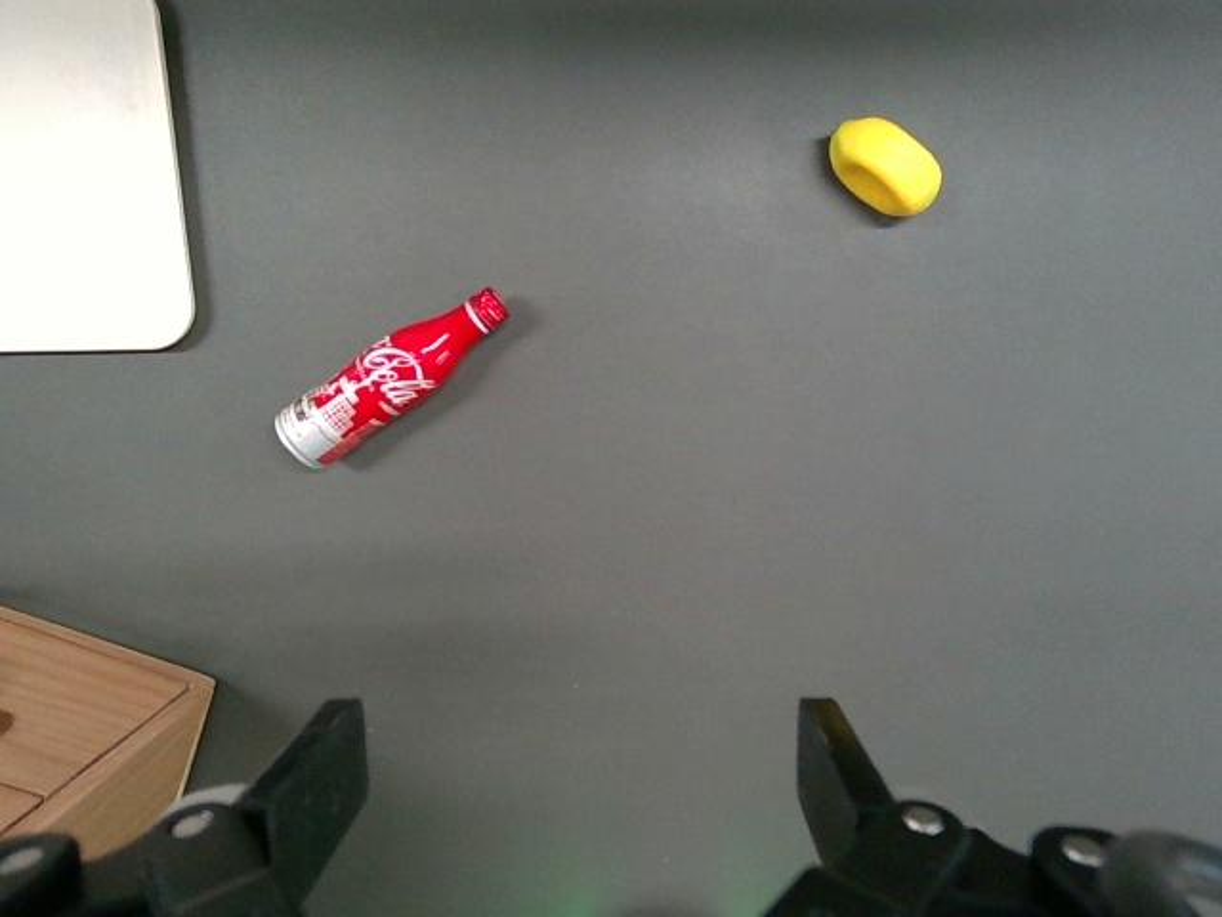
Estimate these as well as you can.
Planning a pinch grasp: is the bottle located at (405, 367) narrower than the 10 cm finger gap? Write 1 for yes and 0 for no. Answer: 1
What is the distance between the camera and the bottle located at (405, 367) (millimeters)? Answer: That's 519 mm.
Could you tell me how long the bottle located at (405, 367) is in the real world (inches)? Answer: Roughly 7.4 in.
